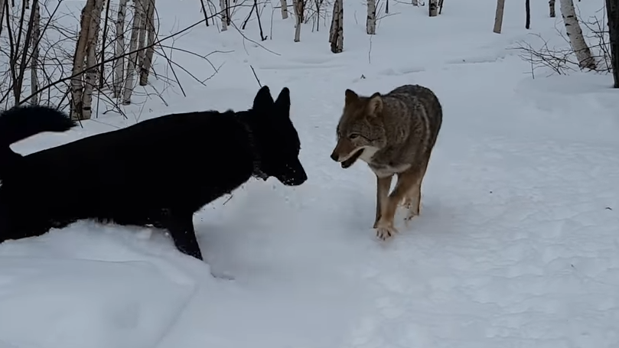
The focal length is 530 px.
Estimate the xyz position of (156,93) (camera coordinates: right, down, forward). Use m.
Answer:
(-2.50, -1.31, 8.64)

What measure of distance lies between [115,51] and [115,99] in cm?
82

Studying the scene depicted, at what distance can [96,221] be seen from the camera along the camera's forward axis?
3383mm

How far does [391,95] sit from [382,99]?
0.37m

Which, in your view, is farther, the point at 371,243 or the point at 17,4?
the point at 17,4

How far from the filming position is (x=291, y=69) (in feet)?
37.1

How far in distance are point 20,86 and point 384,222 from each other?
4390 mm

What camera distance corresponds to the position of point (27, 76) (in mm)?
8927

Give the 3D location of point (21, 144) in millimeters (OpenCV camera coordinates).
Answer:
(-2873, -290, 5254)

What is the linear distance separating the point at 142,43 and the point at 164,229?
674 cm

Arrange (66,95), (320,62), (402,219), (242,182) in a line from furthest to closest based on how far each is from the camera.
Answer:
1. (320,62)
2. (66,95)
3. (402,219)
4. (242,182)

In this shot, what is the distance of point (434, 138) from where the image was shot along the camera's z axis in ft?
15.5

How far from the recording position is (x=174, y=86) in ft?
30.4

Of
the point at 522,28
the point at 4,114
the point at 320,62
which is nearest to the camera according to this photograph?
the point at 4,114

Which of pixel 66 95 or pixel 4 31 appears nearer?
pixel 66 95

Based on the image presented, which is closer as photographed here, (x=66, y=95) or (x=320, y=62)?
(x=66, y=95)

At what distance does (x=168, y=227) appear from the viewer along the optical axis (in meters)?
3.53

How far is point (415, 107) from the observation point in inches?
176

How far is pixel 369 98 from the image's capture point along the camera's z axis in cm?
408

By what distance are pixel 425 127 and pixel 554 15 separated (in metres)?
15.6

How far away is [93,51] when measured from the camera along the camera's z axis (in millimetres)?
7042

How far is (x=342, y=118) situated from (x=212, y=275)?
1.66 m

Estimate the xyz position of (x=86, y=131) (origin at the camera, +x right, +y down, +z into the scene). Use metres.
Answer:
(-2.55, -0.48, 6.05)
